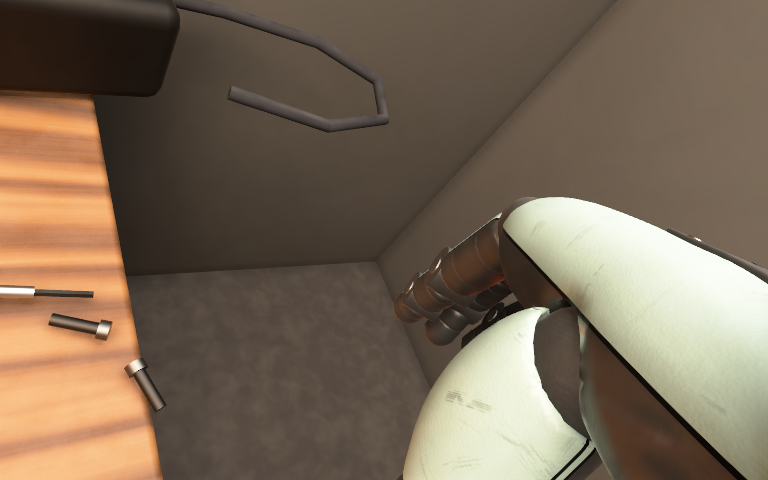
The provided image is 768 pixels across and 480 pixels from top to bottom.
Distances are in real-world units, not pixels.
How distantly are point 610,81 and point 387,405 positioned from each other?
99.9cm

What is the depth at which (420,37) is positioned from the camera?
3.236ft

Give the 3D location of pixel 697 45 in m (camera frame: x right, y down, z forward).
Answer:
(0.595, -0.369, 0.992)

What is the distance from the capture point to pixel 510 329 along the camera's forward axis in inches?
3.58

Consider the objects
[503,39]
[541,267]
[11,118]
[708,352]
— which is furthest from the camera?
[503,39]

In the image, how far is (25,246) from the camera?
0.430 m

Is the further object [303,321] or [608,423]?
[303,321]

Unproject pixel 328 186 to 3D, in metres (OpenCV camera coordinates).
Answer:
(-0.137, -0.132, 1.291)

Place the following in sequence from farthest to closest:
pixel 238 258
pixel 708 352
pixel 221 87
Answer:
pixel 238 258
pixel 221 87
pixel 708 352

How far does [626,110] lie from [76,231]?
104.4cm

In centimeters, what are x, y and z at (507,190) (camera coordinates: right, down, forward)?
(31.7, -12.7, 134.4)

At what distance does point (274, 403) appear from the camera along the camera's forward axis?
51.18 inches

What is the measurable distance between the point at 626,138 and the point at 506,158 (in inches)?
12.28

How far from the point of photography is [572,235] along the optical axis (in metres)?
0.101

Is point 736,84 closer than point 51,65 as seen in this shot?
No

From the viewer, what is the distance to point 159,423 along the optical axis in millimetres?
1137

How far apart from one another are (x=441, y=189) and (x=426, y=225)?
0.407ft

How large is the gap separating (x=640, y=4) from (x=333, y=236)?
36.83 inches

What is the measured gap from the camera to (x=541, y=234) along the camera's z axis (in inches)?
4.30

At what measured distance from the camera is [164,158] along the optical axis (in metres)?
1.001

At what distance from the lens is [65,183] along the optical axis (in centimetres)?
48.2

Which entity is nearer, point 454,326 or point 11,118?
point 454,326

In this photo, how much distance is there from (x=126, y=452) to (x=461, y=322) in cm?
30.4
